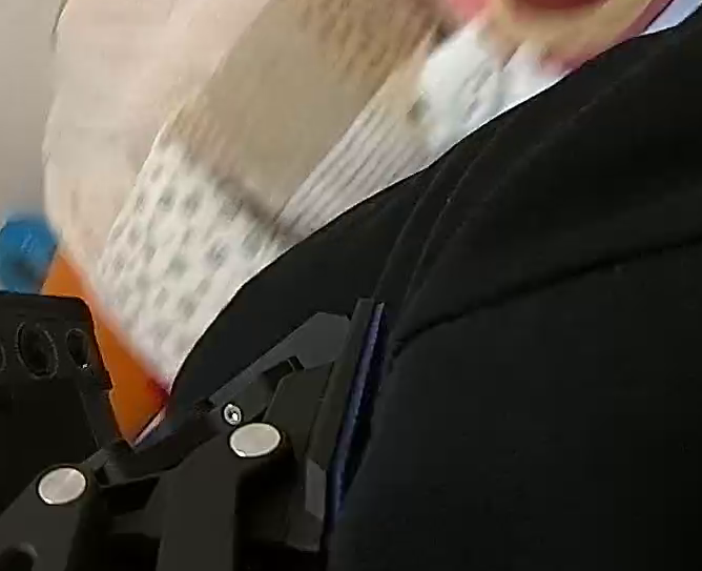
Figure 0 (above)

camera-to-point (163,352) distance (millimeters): 1143
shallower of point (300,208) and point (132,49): point (300,208)
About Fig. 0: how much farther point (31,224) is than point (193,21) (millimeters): 703
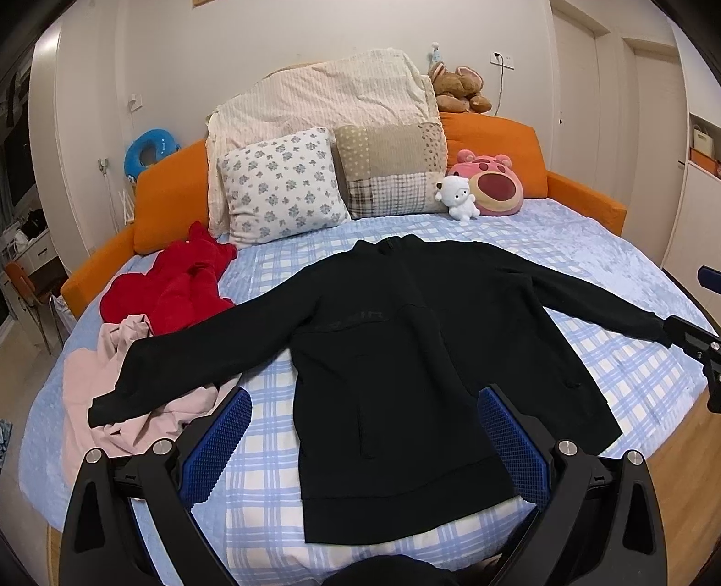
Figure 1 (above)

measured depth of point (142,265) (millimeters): 887
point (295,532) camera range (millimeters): 237
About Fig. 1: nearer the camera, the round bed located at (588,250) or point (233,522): point (233,522)
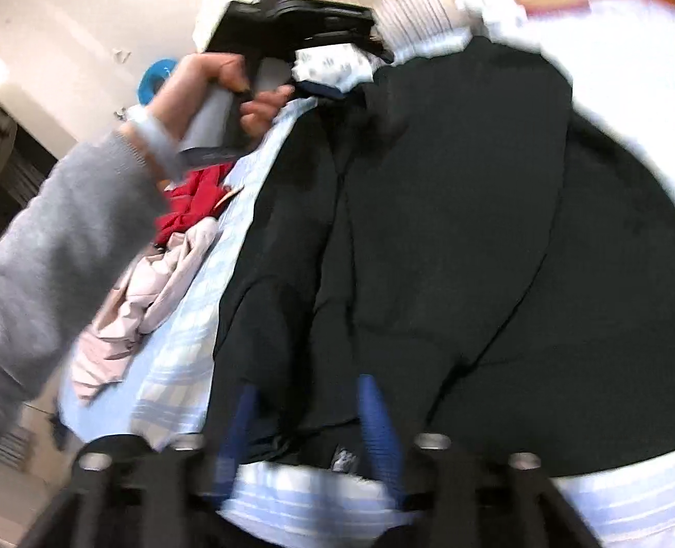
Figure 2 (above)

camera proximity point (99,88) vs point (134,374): point (134,374)
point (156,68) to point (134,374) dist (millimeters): 1604
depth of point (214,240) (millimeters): 530
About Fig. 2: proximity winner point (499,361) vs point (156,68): point (499,361)
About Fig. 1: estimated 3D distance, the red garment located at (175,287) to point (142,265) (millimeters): 504
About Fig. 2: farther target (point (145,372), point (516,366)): point (145,372)
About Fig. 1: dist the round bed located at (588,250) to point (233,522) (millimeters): 1105
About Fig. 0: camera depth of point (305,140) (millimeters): 868
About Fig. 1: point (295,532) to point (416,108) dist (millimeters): 1395
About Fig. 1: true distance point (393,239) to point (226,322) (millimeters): 470
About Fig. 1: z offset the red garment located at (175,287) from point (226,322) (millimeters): 100
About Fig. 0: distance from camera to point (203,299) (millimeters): 1056
